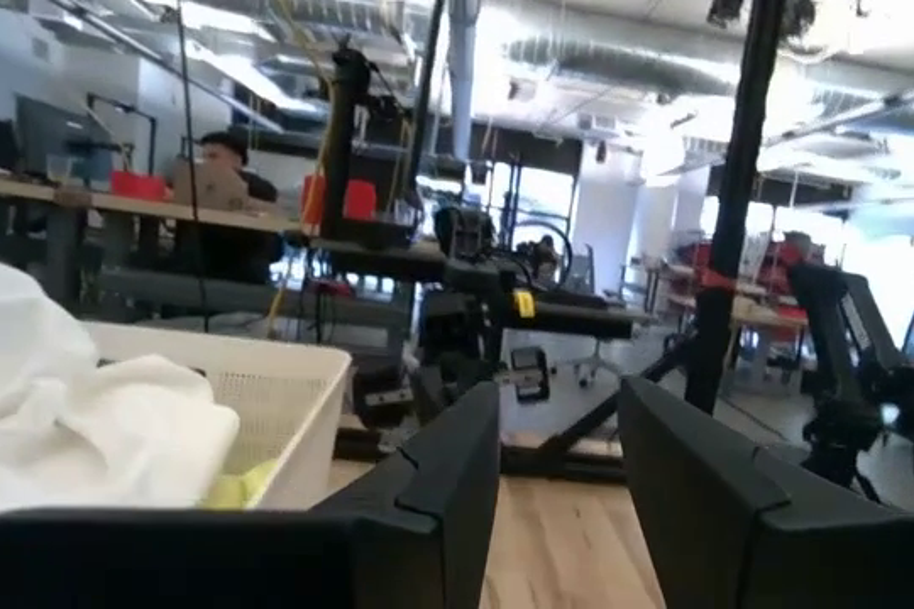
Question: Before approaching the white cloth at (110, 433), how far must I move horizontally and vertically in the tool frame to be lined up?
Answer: left by 20.8 centimetres, then down by 9.2 centimetres

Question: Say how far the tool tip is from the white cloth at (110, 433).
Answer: 26.2 centimetres

